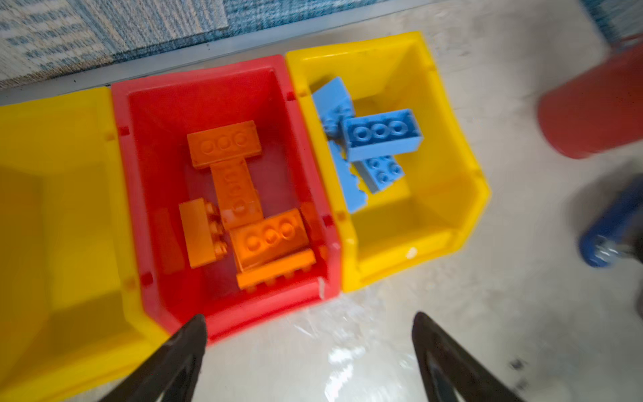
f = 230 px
Determine which object is narrower in real life: the orange studded plastic brick at pixel [219, 144] or the red open-top plastic bin at pixel [168, 106].
orange studded plastic brick
When the yellow bin at pixel [416, 221] is moved to the red open-top plastic bin at pixel [168, 106], is the motion up or down in the image?
up
The yellow bin at pixel [416, 221] is the destination. Which way should the orange studded plastic brick at pixel [219, 144] be pushed: left or right?
right
The orange studded plastic brick at pixel [219, 144] doesn't move. Which direction in the frame, up or down, does the yellow bin at pixel [416, 221] have to travel to reach it?
up
